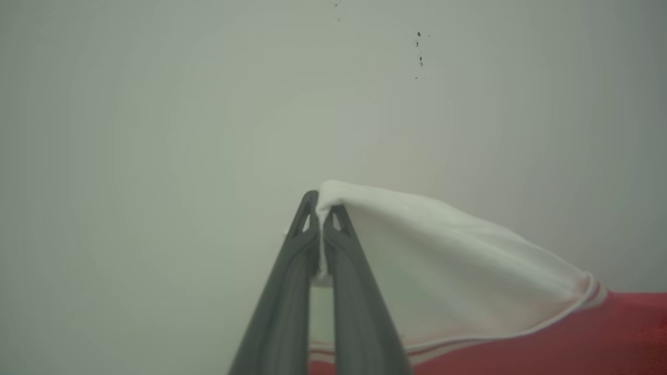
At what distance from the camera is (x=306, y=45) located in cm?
37.7

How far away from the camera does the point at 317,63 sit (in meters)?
0.380

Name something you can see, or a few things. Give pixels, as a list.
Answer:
- garment (458, 260)
